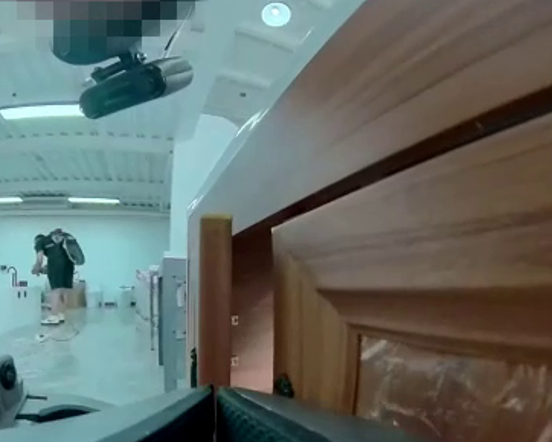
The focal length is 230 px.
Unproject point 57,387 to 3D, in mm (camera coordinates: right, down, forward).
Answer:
(-1353, 1024, 776)

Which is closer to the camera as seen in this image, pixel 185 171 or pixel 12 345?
pixel 12 345

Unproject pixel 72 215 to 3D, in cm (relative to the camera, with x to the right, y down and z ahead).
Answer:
(-500.4, -38.9, 441.5)

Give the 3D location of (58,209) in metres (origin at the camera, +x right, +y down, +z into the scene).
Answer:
(-5.301, -0.581, 4.218)

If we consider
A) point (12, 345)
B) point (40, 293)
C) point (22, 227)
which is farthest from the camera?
point (22, 227)

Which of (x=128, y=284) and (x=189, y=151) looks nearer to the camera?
(x=189, y=151)

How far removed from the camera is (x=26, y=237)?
364.5cm

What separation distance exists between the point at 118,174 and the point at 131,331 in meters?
3.499

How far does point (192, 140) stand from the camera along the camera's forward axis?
3.359 m

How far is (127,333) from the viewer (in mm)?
2361

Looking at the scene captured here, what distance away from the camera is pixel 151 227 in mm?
5385

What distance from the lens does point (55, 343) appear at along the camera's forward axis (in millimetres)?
1481

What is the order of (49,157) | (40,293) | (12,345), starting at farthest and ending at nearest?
(49,157)
(40,293)
(12,345)

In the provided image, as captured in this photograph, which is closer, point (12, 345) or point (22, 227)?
point (12, 345)

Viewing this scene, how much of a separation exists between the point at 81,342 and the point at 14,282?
1.514m

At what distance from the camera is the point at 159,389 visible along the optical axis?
42.88 inches

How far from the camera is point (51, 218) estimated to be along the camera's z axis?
4096 mm

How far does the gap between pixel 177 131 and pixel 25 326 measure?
360.6cm

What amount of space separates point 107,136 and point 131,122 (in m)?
0.561

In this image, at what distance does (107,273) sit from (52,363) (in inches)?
167.92

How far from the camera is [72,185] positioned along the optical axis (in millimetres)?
3975

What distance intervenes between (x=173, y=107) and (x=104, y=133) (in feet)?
4.161

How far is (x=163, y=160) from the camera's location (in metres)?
4.232
